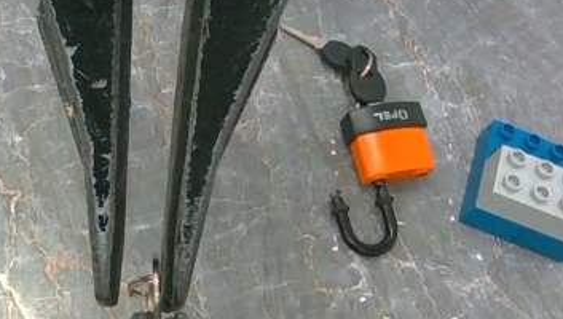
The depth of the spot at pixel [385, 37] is 471 mm.
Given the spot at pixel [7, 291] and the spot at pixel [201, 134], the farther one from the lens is the spot at pixel [7, 291].
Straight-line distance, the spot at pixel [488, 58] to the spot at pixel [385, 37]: 70 mm.
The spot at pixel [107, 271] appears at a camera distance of 140 mm.
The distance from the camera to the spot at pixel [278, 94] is 427 mm.
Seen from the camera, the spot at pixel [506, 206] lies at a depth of 391 mm.
